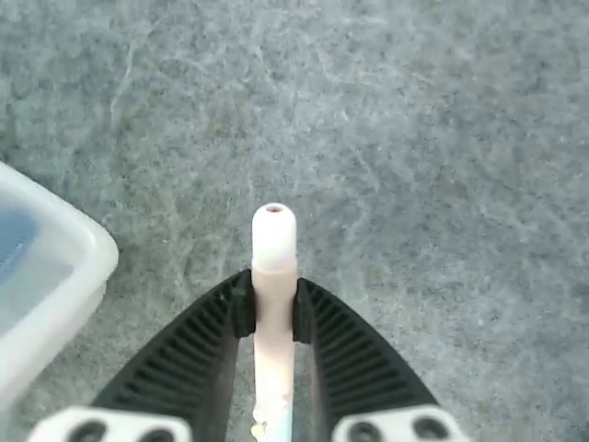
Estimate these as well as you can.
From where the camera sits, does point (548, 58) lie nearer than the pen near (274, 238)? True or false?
false

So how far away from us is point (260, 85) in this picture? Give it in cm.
17.2 cm

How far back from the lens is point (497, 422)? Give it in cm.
17.3 cm

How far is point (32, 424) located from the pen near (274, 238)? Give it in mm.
155 mm

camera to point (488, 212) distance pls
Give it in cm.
16.9 cm

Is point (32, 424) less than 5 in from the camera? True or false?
false

